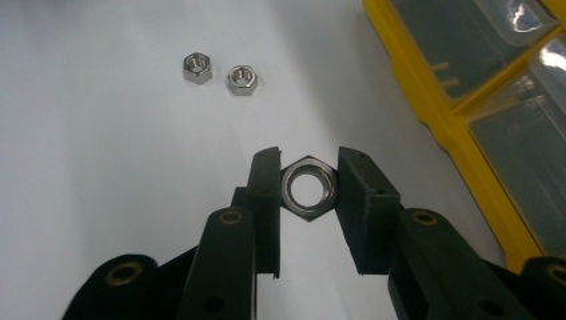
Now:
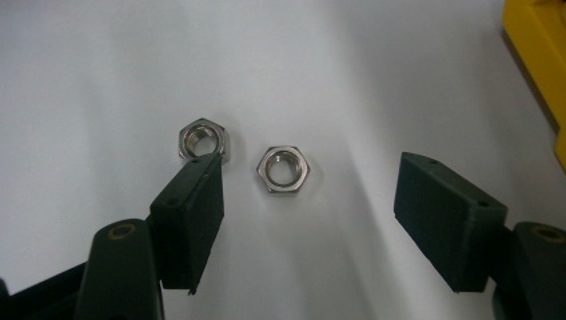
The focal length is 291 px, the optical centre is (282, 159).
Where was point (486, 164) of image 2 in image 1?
[355, 79]
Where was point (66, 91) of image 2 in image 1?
[111, 41]
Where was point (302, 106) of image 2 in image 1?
[254, 50]
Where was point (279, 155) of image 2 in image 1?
[240, 70]
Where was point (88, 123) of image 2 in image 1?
[126, 59]
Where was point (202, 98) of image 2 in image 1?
[195, 46]
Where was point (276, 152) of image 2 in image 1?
[239, 68]
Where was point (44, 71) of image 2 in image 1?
[96, 31]
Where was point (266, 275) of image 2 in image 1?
[234, 133]
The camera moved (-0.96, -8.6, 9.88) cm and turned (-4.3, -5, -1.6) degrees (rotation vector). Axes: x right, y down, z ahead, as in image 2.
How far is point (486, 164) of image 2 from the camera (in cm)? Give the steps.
Match in image 1: (355, 79)
Lens distortion: small
Without the rotation = (355, 79) rotated by (4.3, 5, 1.6) degrees = (387, 55)
Shift in y = 55 - 164 = -109 px
Pixels from centre = 55 - 159 = -104 px
Depth = (focal length × move down - pixels from centre × move ahead) / shift = (291 × (-8.6) - (-104) × 9.88) / (-109) = (-2502.6 - (-1027.52)) / (-109) = -1475.08 / (-109) = 13.5 cm
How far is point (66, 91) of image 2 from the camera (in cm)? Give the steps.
Match in image 1: (111, 41)
Lens distortion: small
Without the rotation = (111, 41) rotated by (4.3, 5, 1.6) degrees = (142, 16)
Shift in x = 142 - 66 = 76 px
Pixels from centre = 142 - 282 = -140 px
Depth = (focal length × move right - pixels from centre × move ahead) / shift = (291 × (-0.96) - (-140) × 9.88) / 76 = (-279.36 - (-1383.2)) / 76 = 1103.84 / 76 = 14.5 cm
